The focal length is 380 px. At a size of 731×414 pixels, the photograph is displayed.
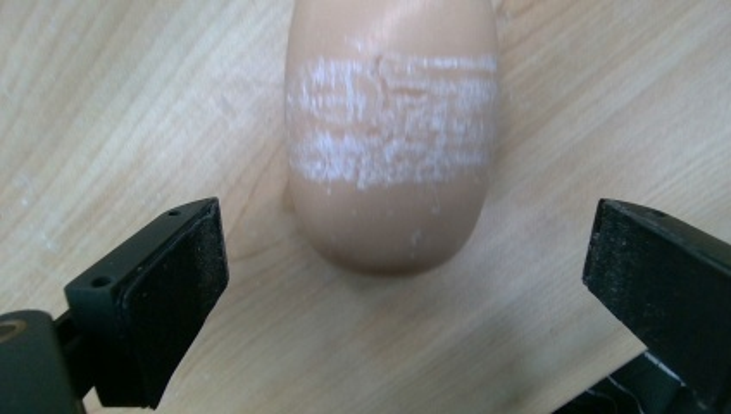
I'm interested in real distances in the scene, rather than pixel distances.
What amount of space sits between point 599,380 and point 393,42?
0.473ft

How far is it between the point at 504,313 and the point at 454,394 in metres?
0.04

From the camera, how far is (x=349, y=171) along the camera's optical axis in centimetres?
9.7

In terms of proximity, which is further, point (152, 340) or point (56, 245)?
point (56, 245)

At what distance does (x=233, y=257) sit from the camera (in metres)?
0.13

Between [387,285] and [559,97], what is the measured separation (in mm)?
83

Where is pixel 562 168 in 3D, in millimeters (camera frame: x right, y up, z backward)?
(65, 13, -122)

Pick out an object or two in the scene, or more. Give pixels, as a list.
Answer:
- whitish scuffed band [392, 140]

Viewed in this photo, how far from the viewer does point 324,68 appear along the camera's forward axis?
92 mm

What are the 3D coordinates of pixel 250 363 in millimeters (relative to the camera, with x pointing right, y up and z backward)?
(-44, -59, -141)

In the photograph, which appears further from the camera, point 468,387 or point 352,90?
point 468,387

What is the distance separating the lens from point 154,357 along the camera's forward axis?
65mm

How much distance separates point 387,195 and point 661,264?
0.06 m

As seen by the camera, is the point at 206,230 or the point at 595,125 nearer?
the point at 206,230

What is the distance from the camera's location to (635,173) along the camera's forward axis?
12.2cm

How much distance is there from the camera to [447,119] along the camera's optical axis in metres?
0.09

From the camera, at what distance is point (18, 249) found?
0.13 m

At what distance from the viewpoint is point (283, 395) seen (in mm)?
145
